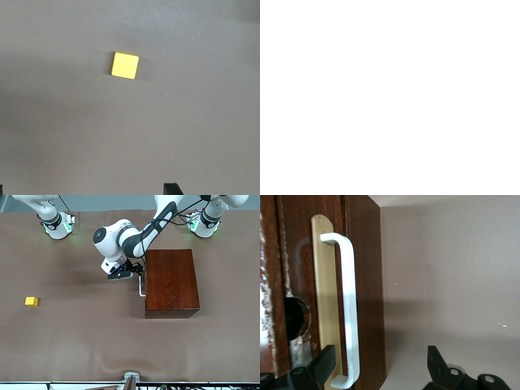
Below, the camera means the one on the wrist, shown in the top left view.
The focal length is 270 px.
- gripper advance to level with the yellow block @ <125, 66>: 0.420 meters.
